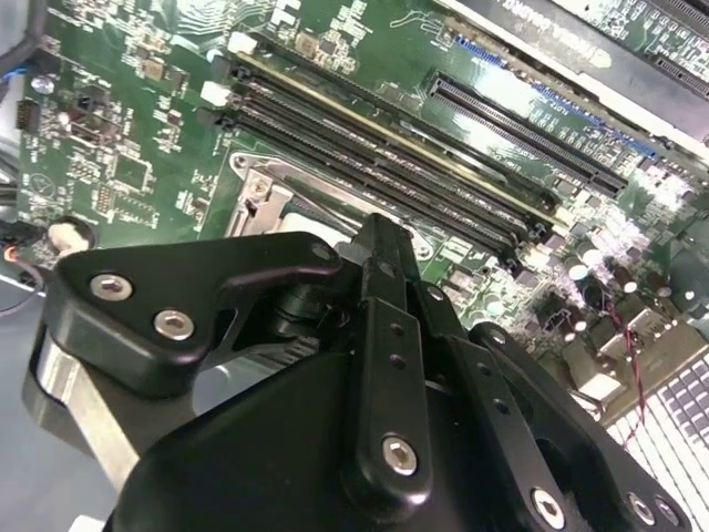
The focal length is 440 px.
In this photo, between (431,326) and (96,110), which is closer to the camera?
(431,326)

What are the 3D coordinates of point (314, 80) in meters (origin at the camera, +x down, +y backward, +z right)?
(-0.074, -0.175, -0.016)

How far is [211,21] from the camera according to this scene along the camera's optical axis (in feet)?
0.556

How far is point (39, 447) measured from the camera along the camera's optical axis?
0.187m

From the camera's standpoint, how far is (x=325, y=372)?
0.081 meters

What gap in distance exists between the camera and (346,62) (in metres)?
0.173

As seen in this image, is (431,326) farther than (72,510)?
No

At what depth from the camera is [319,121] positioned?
0.607 ft

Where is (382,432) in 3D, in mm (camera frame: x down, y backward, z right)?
(25, -65, 4)

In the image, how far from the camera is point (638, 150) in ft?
0.583

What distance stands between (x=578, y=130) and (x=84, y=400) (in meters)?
0.191

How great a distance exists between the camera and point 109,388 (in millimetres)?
67

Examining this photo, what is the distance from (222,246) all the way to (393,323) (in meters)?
0.040

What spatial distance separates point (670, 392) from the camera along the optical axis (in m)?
0.193

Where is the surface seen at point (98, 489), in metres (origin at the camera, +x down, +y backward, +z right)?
(0.097, -0.186, -0.109)

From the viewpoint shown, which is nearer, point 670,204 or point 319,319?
point 319,319

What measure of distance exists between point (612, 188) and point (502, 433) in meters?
0.146

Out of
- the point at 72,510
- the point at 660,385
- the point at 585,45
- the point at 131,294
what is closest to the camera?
the point at 131,294

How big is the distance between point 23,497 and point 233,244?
0.161 m

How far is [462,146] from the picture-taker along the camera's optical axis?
184mm

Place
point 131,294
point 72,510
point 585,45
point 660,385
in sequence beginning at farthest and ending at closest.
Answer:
point 660,385
point 72,510
point 585,45
point 131,294

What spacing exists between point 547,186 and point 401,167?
65 millimetres

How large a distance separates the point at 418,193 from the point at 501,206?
37 millimetres
